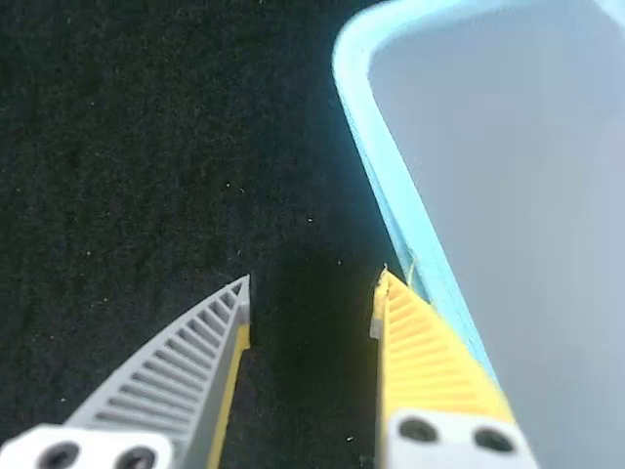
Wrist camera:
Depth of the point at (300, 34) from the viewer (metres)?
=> 0.177
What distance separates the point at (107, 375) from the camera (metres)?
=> 0.151
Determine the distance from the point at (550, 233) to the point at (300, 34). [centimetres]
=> 12.1
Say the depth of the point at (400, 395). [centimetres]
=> 8.8
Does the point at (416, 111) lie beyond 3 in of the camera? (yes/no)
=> yes
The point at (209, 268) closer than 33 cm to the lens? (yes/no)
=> yes
